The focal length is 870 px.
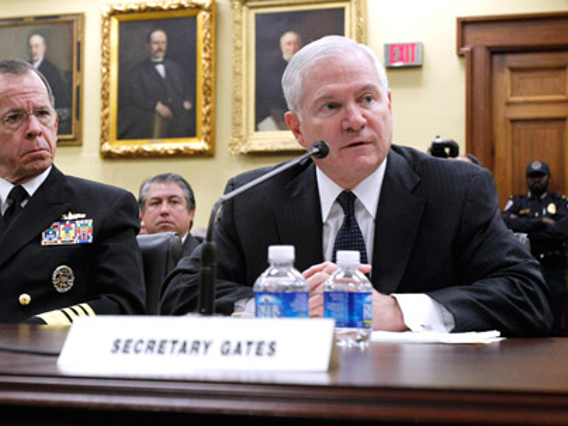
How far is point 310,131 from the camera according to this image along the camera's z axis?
2.23 metres

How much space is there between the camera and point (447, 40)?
7.20 metres

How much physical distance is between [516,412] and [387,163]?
143 cm

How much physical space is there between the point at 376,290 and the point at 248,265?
37 cm

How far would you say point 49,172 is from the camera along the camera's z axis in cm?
270

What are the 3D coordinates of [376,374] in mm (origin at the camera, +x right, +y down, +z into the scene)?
(109, 192, 1045)

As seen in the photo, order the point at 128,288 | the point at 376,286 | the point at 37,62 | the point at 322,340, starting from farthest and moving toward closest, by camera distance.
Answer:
the point at 37,62 → the point at 128,288 → the point at 376,286 → the point at 322,340

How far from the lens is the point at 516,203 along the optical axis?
7.15 meters

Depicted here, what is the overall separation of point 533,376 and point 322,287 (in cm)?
76

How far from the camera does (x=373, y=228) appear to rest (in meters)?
2.16

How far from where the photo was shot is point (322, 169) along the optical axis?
2.25 meters

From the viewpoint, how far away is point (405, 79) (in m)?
7.21

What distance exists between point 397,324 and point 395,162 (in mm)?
552

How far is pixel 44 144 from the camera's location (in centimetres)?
269

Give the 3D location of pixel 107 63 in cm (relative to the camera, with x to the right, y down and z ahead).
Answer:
(-154, -130, 758)

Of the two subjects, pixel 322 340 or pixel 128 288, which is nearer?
pixel 322 340

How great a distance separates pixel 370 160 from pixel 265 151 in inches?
202

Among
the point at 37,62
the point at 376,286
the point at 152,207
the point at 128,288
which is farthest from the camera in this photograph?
the point at 37,62

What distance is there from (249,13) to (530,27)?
228cm

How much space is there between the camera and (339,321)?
1575 mm

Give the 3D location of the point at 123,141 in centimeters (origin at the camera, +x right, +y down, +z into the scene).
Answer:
(-140, -62, 756)

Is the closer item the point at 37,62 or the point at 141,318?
the point at 141,318
